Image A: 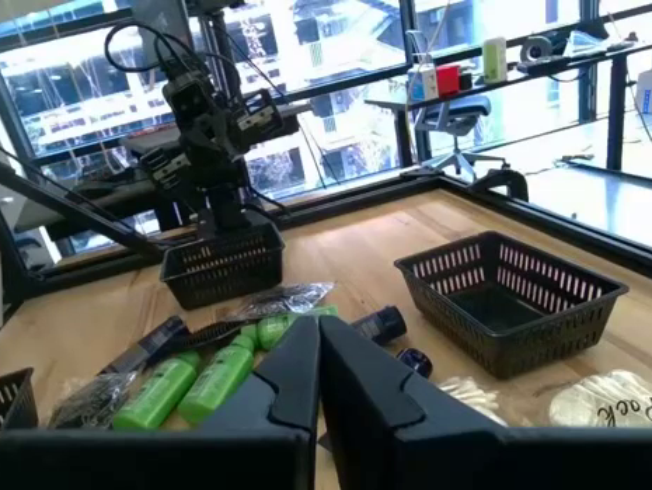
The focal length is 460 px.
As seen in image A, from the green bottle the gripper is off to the right.
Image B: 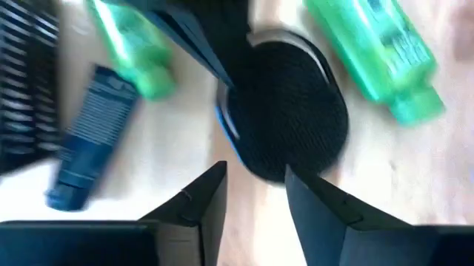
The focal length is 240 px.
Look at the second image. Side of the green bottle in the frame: right.
